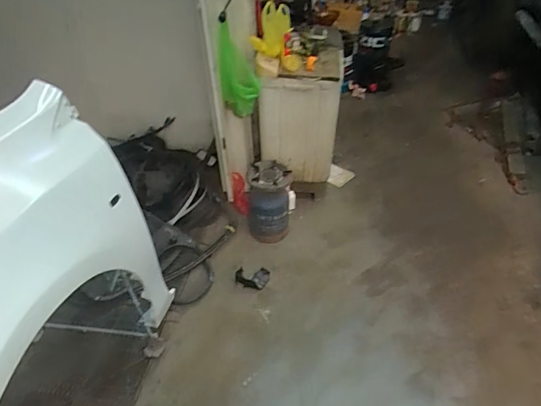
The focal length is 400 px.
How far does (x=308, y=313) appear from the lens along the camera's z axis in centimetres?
169.6

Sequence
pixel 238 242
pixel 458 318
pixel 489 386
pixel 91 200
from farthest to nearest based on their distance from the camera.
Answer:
1. pixel 238 242
2. pixel 458 318
3. pixel 489 386
4. pixel 91 200

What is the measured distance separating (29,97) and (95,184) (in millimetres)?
263

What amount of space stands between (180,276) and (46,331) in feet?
1.803

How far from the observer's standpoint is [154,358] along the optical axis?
1532mm

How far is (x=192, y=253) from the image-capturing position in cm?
185.4

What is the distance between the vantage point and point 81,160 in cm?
102.1

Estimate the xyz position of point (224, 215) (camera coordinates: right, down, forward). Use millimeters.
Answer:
(-242, 67, 2083)

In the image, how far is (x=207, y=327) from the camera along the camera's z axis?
64.10 inches

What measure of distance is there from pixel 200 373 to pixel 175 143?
1.423 metres

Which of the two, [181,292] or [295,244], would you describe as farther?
[295,244]

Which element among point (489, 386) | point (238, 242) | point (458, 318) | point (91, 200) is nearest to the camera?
point (91, 200)

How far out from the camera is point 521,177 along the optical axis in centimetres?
227.0

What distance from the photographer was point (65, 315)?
1547mm

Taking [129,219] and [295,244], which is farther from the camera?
[295,244]

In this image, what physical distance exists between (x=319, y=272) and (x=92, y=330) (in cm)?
98.1

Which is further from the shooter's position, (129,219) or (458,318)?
(458,318)

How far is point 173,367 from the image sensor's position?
1.516 meters

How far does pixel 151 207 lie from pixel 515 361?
65.73 inches

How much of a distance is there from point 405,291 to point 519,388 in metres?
0.525

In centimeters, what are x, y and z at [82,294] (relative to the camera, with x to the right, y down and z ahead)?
(-76.7, 37.4, 162.8)

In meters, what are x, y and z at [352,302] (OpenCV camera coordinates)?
(0.358, 0.435, 1.733)

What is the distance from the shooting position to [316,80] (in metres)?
1.679
